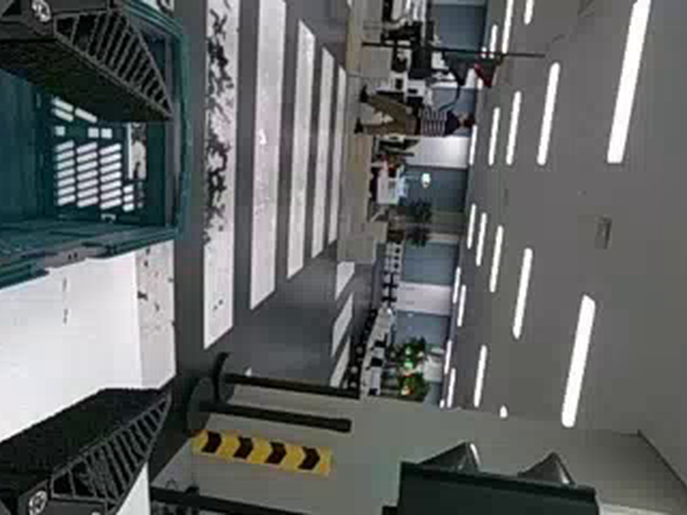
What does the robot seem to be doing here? It seems to be handling or about to handle a teal plastic crate near its gripper, though the exact task isn't clear.
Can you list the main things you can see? I can see a teal crate, black gripper fingers, a floor with white stripes, dark posts, a yellow and black chevron strip, a person, some plants and ceiling lights.
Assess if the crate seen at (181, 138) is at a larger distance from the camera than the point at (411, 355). no
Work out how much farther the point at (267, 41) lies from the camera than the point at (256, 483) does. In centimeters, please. 54 centimeters
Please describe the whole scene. The photo is turned on its side and shows a large indoor space with a grey ceiling and long white lights. A dark floor with broad white stripes like a crossing runs through it, and a person and some plants are in the background. Black gripper fingers and a teal crate are in the foreground.
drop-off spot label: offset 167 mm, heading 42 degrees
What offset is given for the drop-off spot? The offset given for the drop-off spot is 167 mm.
